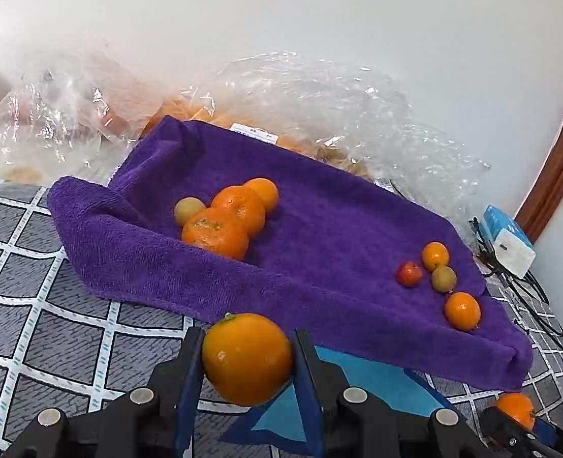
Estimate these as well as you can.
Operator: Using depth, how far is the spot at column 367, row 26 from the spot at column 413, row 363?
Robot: Looks like 43.7 cm.
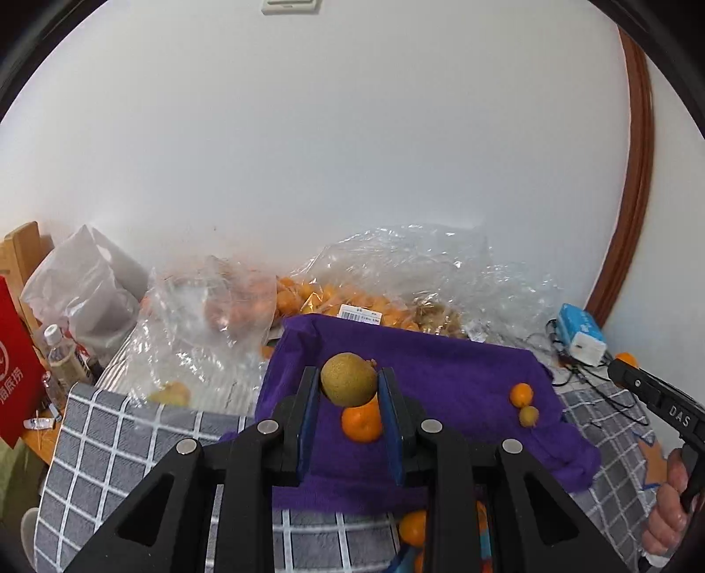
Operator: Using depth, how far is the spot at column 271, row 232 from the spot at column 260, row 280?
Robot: Looks like 10.2 cm.
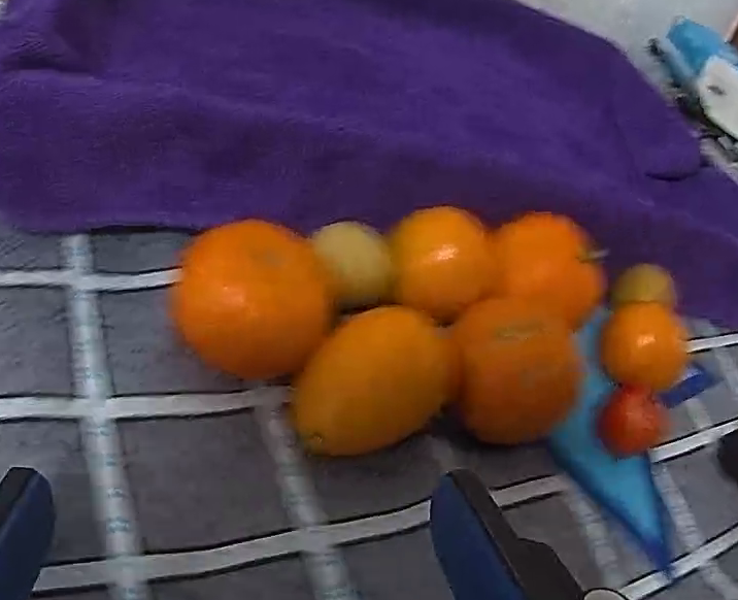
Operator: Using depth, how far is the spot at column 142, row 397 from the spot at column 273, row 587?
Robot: Looks like 5.4 cm.
